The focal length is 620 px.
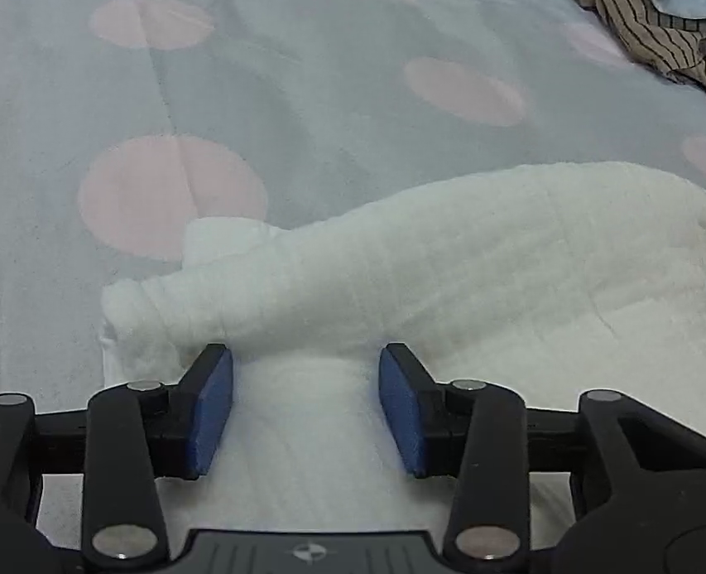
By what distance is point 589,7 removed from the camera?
17.81 inches

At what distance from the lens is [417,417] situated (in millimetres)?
108

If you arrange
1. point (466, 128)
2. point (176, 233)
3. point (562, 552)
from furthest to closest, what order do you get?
point (466, 128) > point (176, 233) > point (562, 552)

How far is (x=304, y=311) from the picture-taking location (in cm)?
14.9

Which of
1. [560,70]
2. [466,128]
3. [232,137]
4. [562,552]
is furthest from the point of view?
[560,70]

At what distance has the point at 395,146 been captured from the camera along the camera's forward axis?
25.9 cm

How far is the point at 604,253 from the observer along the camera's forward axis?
0.565 feet

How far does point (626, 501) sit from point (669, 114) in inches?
13.76

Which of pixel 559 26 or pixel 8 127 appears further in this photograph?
pixel 559 26

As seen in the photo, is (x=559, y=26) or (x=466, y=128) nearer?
(x=466, y=128)

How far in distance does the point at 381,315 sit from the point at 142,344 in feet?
0.192

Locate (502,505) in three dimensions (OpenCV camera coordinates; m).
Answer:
(0.018, 0.027, 0.072)

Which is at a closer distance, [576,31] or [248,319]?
[248,319]

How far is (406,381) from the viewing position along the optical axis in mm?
119

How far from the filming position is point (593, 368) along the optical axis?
164 millimetres

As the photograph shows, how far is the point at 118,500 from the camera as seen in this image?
69mm

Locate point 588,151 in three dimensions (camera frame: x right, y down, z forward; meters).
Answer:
(0.119, -0.065, 0.292)

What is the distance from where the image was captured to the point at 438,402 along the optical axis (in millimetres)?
111

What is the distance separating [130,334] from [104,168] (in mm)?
101

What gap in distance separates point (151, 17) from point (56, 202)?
6.09 inches

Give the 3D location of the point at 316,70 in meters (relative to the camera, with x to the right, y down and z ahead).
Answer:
(-0.017, -0.105, 0.290)

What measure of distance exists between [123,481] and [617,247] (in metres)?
0.151

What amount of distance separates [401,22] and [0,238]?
0.866 feet
